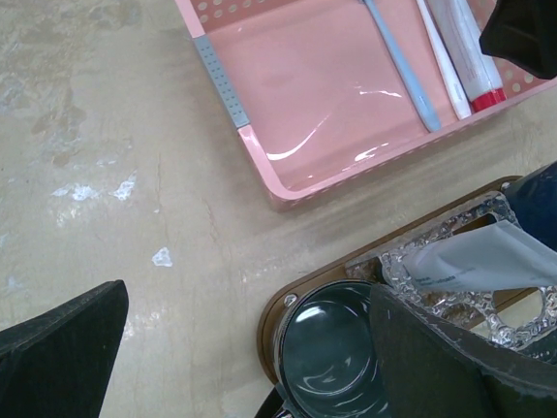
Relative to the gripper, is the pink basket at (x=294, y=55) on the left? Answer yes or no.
No
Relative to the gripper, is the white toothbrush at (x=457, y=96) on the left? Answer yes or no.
No
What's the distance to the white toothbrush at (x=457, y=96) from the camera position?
41.2 cm
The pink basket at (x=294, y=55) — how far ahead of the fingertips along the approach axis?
31.5 cm
